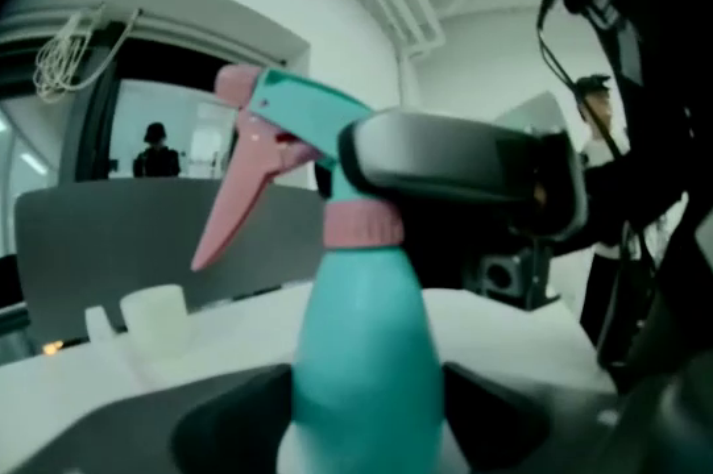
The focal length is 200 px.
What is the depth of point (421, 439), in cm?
4.6
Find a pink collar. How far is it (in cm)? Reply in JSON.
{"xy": [365, 223], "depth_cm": 8.1}
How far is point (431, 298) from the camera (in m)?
0.379
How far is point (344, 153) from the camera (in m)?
0.069
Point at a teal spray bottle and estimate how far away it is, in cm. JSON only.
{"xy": [365, 366], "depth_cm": 5.5}
